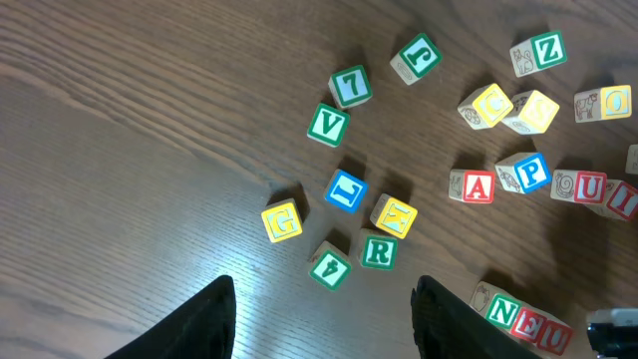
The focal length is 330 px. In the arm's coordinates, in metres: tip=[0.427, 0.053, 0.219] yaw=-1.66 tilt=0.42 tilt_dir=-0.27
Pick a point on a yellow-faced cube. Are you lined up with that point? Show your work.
Yellow-faced cube: at (280, 214)
Going straight down, the gripper lands at: (302, 203)
Gap right in the picture ≈ -0.019 m
Gap up in the picture ≈ -0.007 m
Picture right, in the arm's axes = (cos(yaw), sin(yaw)) = (cos(-1.66), sin(-1.66)) = (-0.089, -0.996)
Picture up, in the arm's axes = (-sin(yaw), cos(yaw)) = (0.996, -0.089)
Move = gap right × picture right + gap up × picture up = -0.019 × (-0.089, -0.996) + (-0.007) × (0.996, -0.089) = (-0.005, 0.020) m
Goal = tip + move = (0.427, 0.053) + (-0.005, 0.020) = (0.422, 0.073) m
Length of the move = √((-0.005)² + 0.020²) = 0.021 m
Lined up (within 0.02 m)? 0.021 ≥ 0.02, so no
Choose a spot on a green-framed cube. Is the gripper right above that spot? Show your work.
Green-framed cube: at (349, 84)
Going straight down, the gripper lands at: (302, 203)
Gap right in the picture ≈ 0.039 m
Gap up in the picture ≈ 0.109 m
Picture right, in the arm's axes = (cos(yaw), sin(yaw)) = (cos(-1.66), sin(-1.66)) = (-0.089, -0.996)
Picture up, in the arm's axes = (-sin(yaw), cos(yaw)) = (0.996, -0.089)
Move = gap right × picture right + gap up × picture up = 0.039 × (-0.089, -0.996) + 0.109 × (0.996, -0.089) = (0.105, -0.049) m
Goal = tip + move = (0.427, 0.053) + (0.105, -0.049) = (0.532, 0.004) m
Length of the move = √(0.105² + (-0.049)²) = 0.116 m
Lined up (within 0.02 m)? 0.116 ≥ 0.02, so no
